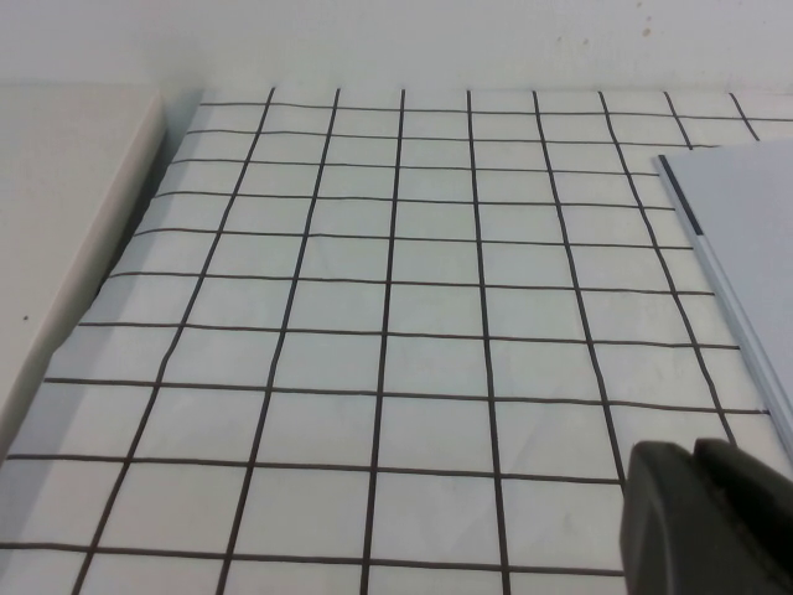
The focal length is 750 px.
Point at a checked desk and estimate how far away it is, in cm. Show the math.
Pixel: (373, 311)
Edge pixels: (66, 341), (735, 341)
Apparent size = 735 - 66 = 669 px
Real size ≈ 32.4 cm
Distance from the camera = focal length · real size / apparent size = 750 · 32.4 / 669 = 36.3 cm
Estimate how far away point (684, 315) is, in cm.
38.0
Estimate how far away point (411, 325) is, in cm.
37.5
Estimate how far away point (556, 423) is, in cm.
32.6
